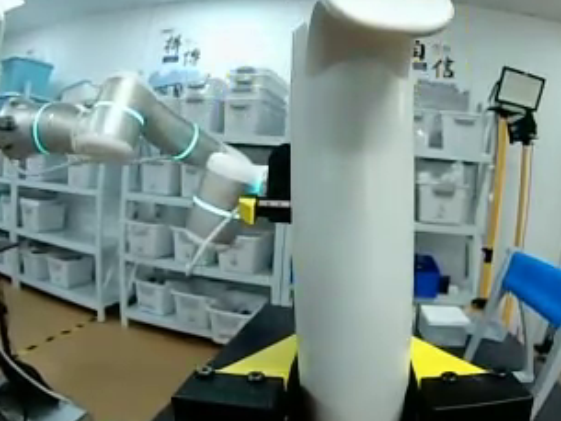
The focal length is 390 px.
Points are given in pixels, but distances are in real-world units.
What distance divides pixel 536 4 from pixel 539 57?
427 mm

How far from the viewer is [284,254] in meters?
2.28

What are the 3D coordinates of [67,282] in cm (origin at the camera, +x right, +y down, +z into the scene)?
(-179.4, 58.8, 283.8)

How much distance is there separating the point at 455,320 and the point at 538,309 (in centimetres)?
40.2

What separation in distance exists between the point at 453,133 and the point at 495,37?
1114 millimetres

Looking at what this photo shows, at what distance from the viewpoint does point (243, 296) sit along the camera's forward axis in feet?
8.34

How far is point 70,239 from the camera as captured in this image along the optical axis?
281.7cm

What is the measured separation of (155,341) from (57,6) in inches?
127.10

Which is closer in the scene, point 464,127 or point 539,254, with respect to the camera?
point 464,127

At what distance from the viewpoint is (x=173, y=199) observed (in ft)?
8.07

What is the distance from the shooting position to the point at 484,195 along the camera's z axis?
2273mm

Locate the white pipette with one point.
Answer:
(352, 228)

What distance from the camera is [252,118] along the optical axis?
2307 mm

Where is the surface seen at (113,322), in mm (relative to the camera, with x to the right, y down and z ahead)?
(-1285, 828, 2648)

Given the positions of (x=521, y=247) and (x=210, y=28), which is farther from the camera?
(x=210, y=28)

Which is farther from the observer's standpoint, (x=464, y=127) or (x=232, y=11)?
(x=232, y=11)

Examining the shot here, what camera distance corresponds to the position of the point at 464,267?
8.144 ft

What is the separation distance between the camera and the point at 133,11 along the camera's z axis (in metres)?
3.15
